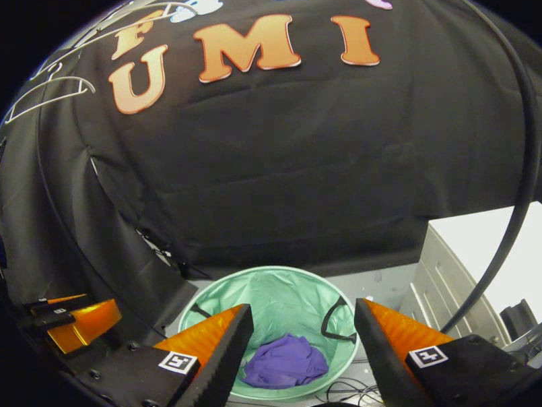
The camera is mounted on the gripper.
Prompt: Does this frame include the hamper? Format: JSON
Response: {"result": true}

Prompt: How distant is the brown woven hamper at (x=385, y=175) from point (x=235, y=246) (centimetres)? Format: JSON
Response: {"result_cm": null}

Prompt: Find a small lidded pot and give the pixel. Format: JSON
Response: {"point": null}

